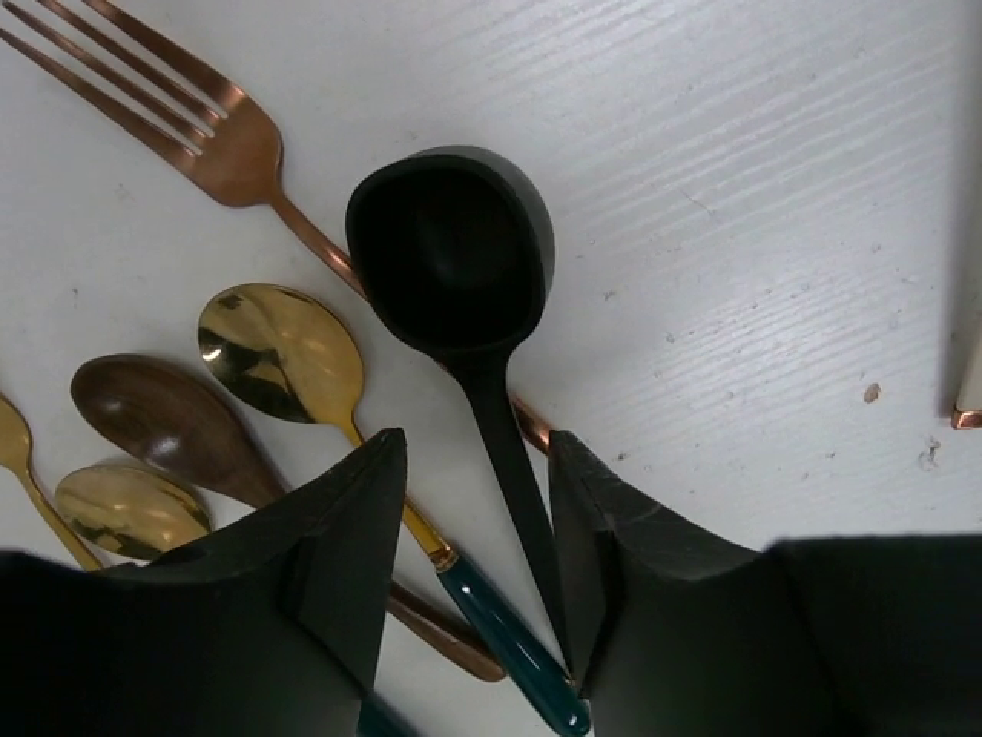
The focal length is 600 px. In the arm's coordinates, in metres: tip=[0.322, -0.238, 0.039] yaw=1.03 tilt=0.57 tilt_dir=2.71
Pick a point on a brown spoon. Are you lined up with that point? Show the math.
Brown spoon: at (151, 407)
Going straight down, the gripper lands at: (478, 414)
Offset right in the image ≈ -0.092 m
Offset up in the image ≈ 0.002 m
Image right, in the arm's axes = (cos(yaw), sin(yaw)) = (cos(1.03), sin(1.03)) = (0.515, 0.857)
Image up, in the arm's axes = (-sin(yaw), cos(yaw)) = (-0.857, 0.515)
Move = offset right × image right + offset up × image up = -0.092 × (0.515, 0.857) + 0.002 × (-0.857, 0.515) = (-0.049, -0.078) m
New position = tip + move = (0.322, -0.238) + (-0.049, -0.078) = (0.273, -0.316) m
Distance to move = √((-0.049)² + (-0.078)²) = 0.092 m
Lined up (within 0.02 m)? 0.092 ≥ 0.02, so no
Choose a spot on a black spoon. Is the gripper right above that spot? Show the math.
Black spoon: at (451, 246)
Going straight down, the gripper lands at: (478, 414)
Offset right in the image ≈ -0.004 m
Offset up in the image ≈ 0.046 m
Image right, in the arm's axes = (cos(yaw), sin(yaw)) = (cos(1.03), sin(1.03)) = (0.515, 0.857)
Image up, in the arm's axes = (-sin(yaw), cos(yaw)) = (-0.857, 0.515)
Move = offset right × image right + offset up × image up = -0.004 × (0.515, 0.857) + 0.046 × (-0.857, 0.515) = (-0.041, 0.020) m
New position = tip + move = (0.322, -0.238) + (-0.041, 0.020) = (0.281, -0.218) m
Distance to move = √((-0.041)² + 0.020²) = 0.046 m
Lined up (within 0.02 m)? 0.046 ≥ 0.02, so no
